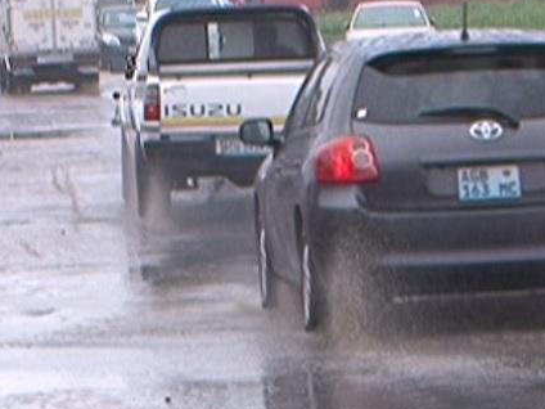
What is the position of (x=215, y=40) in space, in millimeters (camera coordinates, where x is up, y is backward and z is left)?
(1443, -23188, 503)

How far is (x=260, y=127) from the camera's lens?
50.4ft

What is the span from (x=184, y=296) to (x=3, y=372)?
10.7 ft

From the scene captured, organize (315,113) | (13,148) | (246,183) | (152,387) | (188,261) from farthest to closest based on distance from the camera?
(13,148)
(246,183)
(188,261)
(315,113)
(152,387)

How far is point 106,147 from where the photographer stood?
3246 centimetres

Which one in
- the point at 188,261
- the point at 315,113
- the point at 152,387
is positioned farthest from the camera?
the point at 188,261

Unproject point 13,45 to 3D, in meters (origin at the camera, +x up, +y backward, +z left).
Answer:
(3.20, -53.30, 5.22)

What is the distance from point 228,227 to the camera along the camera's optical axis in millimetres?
21007

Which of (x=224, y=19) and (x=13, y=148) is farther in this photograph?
(x=13, y=148)

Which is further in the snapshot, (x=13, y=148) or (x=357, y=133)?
(x=13, y=148)

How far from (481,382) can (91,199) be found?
12792 millimetres

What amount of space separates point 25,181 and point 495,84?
1398 centimetres

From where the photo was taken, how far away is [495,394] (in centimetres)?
1129

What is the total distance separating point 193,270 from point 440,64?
4.45m

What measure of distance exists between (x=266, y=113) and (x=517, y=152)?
8.54m

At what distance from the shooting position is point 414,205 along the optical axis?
13.0m

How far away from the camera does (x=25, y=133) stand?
36847 mm

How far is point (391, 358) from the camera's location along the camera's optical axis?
12.5 meters

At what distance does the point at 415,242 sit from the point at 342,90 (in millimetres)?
1080

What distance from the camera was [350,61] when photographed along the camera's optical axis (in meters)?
13.8

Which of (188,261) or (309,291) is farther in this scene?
(188,261)

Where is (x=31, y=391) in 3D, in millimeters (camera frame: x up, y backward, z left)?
(-854, -12018, 1099)

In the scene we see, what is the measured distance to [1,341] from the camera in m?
13.9
